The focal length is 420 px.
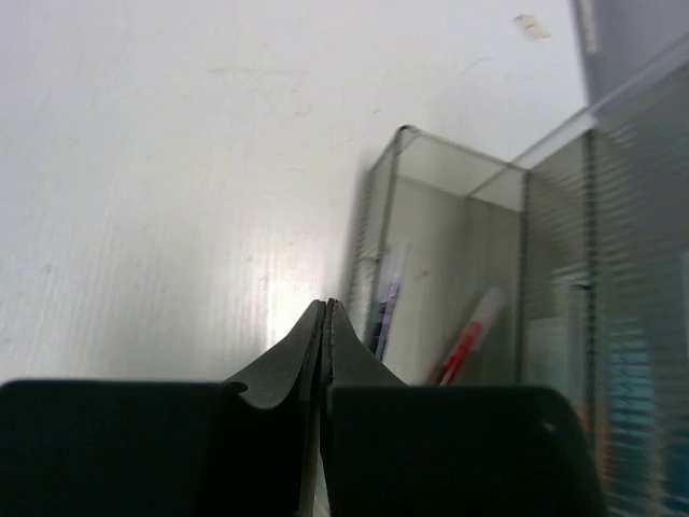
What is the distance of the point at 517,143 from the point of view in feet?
1.118

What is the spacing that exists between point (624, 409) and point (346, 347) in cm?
12.4

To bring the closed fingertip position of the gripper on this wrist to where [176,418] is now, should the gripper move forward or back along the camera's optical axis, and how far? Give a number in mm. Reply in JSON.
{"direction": "back", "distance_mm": 117}

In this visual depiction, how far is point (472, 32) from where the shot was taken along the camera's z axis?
357mm

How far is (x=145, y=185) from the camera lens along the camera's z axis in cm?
25.3

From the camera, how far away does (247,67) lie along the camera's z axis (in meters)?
0.291

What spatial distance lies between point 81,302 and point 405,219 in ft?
0.673

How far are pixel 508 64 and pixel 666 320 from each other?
288 mm

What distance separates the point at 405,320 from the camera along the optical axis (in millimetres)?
278

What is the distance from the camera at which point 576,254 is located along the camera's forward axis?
199mm

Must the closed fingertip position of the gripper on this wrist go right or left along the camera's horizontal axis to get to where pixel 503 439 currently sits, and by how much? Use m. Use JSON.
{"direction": "right", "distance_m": 0.018}

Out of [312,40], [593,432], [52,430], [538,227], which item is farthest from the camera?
[312,40]

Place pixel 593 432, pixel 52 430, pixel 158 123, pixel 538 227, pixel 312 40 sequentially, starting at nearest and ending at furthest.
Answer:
1. pixel 52 430
2. pixel 593 432
3. pixel 538 227
4. pixel 158 123
5. pixel 312 40

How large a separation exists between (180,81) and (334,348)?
24.8 cm

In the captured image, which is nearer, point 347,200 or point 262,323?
point 262,323

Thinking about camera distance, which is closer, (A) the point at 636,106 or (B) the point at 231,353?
(A) the point at 636,106

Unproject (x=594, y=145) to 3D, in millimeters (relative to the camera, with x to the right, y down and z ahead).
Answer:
(121, -58, 202)

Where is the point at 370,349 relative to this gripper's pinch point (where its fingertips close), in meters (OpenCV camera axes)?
(0.023, 0.036, 0.116)

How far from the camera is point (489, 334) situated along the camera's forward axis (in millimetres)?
289

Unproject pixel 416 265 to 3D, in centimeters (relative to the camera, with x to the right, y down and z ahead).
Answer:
(4.9, 0.0, 28.9)

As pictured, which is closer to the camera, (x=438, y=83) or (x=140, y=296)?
(x=140, y=296)

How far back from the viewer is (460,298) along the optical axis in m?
0.292

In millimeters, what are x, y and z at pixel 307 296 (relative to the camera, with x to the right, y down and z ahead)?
(-23, 20, 264)

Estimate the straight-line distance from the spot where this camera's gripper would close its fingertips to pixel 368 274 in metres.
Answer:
0.114

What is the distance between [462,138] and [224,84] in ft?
0.589

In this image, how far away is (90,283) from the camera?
23.2 cm

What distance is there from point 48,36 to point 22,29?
1.4 cm
